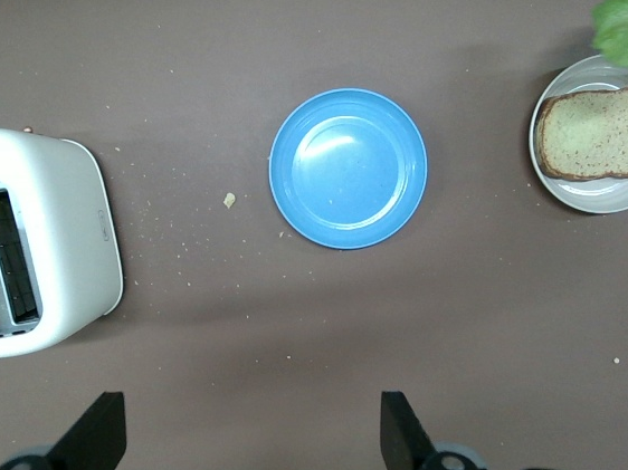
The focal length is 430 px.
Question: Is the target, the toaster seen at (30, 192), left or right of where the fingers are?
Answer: Left

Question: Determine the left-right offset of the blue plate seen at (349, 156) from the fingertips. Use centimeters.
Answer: Right by 9.6 cm

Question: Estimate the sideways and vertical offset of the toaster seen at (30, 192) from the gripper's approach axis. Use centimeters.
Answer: Left by 22.6 cm and up by 8.3 cm

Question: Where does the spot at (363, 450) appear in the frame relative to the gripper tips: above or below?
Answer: Below

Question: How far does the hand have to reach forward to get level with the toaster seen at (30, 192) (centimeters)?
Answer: 24.8 cm

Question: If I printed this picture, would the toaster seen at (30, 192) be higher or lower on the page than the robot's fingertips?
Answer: Higher

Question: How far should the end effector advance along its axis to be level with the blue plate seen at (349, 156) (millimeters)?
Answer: 402 mm

